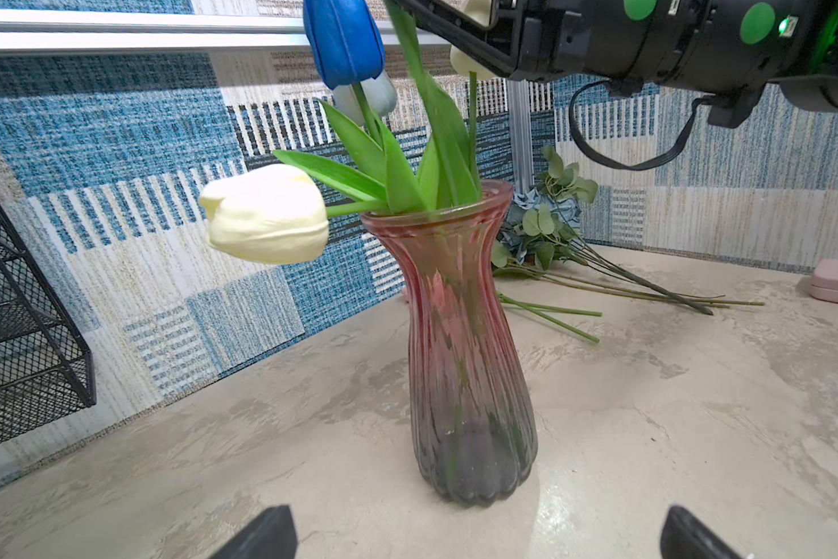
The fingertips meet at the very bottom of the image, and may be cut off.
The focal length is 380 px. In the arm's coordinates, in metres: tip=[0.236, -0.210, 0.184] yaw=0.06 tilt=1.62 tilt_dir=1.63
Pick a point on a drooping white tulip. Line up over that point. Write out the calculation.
Drooping white tulip: pixel (265, 207)
Spot straight below the gripper: below the picture
Gap right in the picture ≈ -0.065 m
Gap up in the picture ≈ 0.077 m
Picture right, in the arm's axes = (cos(yaw), sin(yaw)) = (cos(0.06), sin(0.06)) = (0.998, 0.060)
Picture up, in the arm's axes = (-sin(yaw), cos(yaw)) = (-0.060, 0.998)
Move = gap right × picture right + gap up × picture up = -0.065 × (0.998, 0.060) + 0.077 × (-0.060, 0.998) = (-0.069, 0.073) m
Goal = tip + move = (0.236, -0.210) + (-0.069, 0.073) = (0.167, -0.137) m
Distance to move = √((-0.069)² + 0.073²) = 0.100 m
Lined up to begin with (within 0.02 m)? 0.100 ≥ 0.02, so no
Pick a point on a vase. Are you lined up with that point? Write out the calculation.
Vase: pixel (474, 430)
Spot straight below the gripper: below the picture
Gap right in the picture ≈ -0.012 m
Gap up in the picture ≈ 0.151 m
Picture right, in the arm's axes = (cos(yaw), sin(yaw)) = (cos(0.06), sin(0.06)) = (0.998, 0.060)
Picture up, in the arm's axes = (-sin(yaw), cos(yaw)) = (-0.060, 0.998)
Move = gap right × picture right + gap up × picture up = -0.012 × (0.998, 0.060) + 0.151 × (-0.060, 0.998) = (-0.021, 0.150) m
Goal = tip + move = (0.236, -0.210) + (-0.021, 0.150) = (0.215, -0.060) m
Distance to move = √((-0.021)² + 0.150²) = 0.151 m
Lined up (within 0.02 m)? 0.151 ≥ 0.02, so no
